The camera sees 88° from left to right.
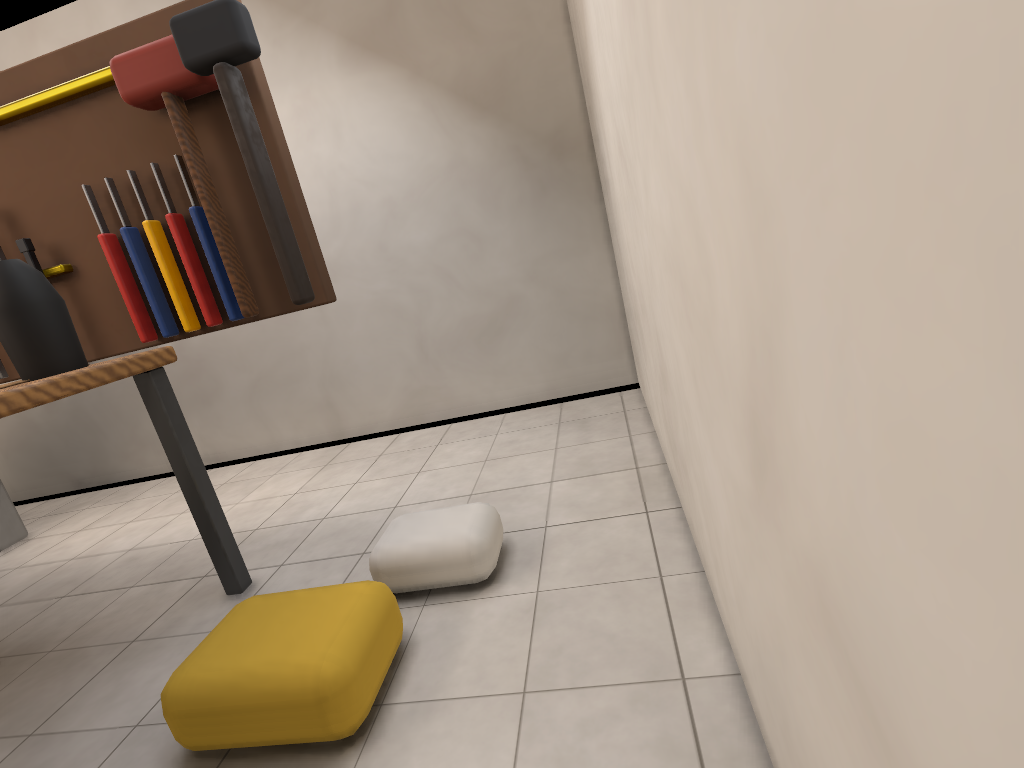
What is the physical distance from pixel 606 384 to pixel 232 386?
2132mm

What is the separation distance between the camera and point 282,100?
2.602 m

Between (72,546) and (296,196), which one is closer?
(296,196)

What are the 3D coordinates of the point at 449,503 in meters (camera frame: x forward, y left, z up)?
(1.912, 0.225, -0.430)

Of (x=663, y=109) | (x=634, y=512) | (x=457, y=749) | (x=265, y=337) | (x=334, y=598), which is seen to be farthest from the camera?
(x=265, y=337)

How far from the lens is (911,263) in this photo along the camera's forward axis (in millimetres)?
200

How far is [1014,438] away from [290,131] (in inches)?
120.08

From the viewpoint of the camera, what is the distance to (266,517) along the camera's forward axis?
2202mm

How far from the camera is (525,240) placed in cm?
263.5

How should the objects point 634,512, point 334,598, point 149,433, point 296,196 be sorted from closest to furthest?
point 334,598 → point 634,512 → point 296,196 → point 149,433

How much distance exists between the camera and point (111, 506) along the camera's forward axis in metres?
2.891

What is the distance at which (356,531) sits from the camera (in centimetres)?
187.4

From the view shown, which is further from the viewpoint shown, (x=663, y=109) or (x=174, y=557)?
(x=174, y=557)

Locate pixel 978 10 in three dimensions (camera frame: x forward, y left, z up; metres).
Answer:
(0.146, -0.128, 0.103)

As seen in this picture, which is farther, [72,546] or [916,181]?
[72,546]

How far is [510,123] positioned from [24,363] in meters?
2.050

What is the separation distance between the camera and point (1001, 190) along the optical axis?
0.151m

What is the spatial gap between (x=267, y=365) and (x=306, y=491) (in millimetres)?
974

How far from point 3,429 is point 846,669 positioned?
180.64 inches

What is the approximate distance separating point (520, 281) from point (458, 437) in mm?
844

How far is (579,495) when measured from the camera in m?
1.735

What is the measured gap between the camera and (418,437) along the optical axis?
9.052ft

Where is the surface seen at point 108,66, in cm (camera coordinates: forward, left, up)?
(165.1, 125.3, 98.6)
